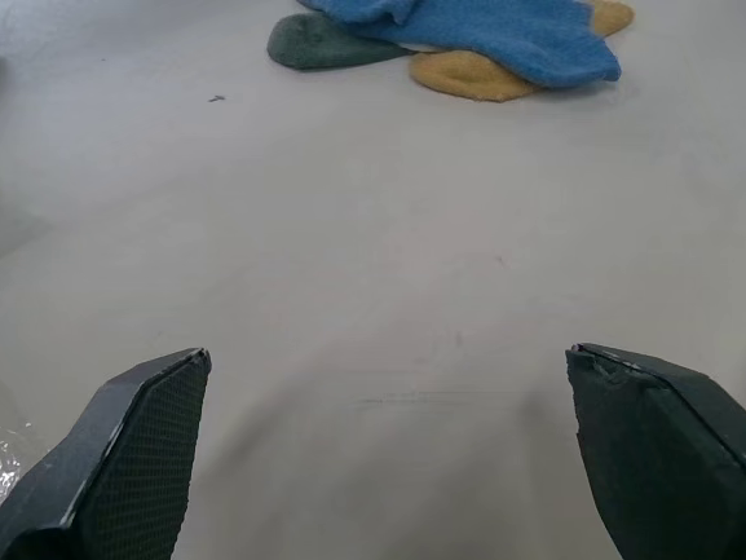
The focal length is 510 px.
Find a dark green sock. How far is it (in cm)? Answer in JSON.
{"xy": [304, 42], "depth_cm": 29.3}
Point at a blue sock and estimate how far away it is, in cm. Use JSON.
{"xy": [543, 39], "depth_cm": 26.6}
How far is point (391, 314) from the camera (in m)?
0.161
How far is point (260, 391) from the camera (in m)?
0.145
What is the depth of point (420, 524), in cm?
11.6
